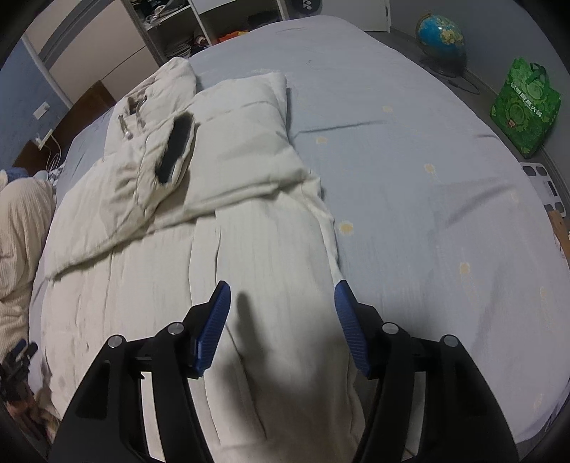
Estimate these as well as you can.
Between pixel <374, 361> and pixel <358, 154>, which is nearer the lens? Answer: pixel <374, 361>
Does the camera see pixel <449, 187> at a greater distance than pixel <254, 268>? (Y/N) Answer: Y
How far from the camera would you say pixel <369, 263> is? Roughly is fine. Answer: 15 centimeters
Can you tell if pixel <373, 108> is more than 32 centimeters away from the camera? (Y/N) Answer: N
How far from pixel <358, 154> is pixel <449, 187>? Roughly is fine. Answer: 10 centimeters
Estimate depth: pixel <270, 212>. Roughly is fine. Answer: 16 centimeters
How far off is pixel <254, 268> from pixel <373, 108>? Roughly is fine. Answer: 24 centimeters
